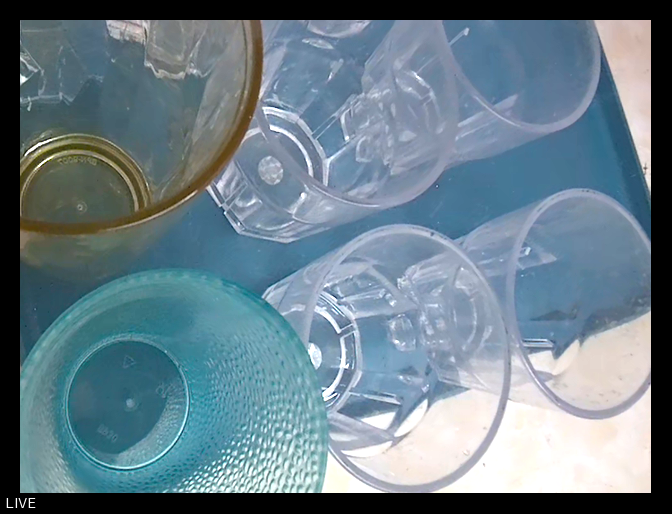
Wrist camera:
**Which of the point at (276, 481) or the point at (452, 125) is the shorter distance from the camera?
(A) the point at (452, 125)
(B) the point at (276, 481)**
(B) the point at (276, 481)

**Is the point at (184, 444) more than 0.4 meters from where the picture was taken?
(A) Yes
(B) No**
(B) No

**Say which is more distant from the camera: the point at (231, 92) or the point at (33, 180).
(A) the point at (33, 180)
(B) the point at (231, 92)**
(A) the point at (33, 180)

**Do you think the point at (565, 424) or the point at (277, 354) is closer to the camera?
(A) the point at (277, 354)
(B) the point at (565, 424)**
(A) the point at (277, 354)

